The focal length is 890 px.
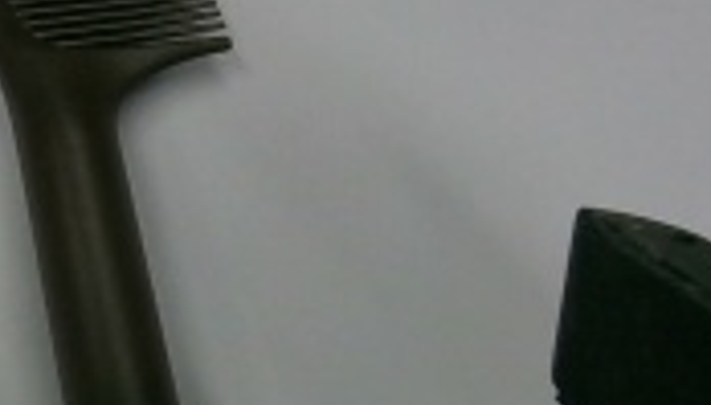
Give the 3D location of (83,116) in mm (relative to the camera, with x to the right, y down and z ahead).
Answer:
(-49, -16, 157)

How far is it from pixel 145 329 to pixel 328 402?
38mm

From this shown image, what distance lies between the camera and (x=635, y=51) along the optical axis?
0.205 metres

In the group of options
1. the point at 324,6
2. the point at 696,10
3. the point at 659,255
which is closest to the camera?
the point at 659,255

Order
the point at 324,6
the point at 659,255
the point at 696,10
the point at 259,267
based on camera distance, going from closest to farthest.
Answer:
the point at 659,255 → the point at 259,267 → the point at 324,6 → the point at 696,10

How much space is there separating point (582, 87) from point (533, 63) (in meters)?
0.011

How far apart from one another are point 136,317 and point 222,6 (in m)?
0.071

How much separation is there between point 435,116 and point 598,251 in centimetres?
9.2

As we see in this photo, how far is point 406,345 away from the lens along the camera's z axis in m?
0.170

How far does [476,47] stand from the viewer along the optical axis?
19.5cm

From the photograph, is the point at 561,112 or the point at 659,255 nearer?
the point at 659,255

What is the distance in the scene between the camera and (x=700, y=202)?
0.197 m

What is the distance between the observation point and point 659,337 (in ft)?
0.297

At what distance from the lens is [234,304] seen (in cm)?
16.4

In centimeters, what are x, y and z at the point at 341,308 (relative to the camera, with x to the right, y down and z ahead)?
(-0.3, 2.0, 16.9)

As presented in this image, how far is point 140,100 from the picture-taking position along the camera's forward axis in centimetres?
17.1

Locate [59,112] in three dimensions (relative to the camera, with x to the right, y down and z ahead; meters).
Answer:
(-0.054, -0.017, 0.156)

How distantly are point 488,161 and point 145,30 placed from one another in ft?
0.240

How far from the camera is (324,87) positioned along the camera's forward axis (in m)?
0.183

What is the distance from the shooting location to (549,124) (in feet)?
0.635

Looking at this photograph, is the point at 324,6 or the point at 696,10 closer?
the point at 324,6

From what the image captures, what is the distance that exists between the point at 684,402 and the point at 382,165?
99 mm
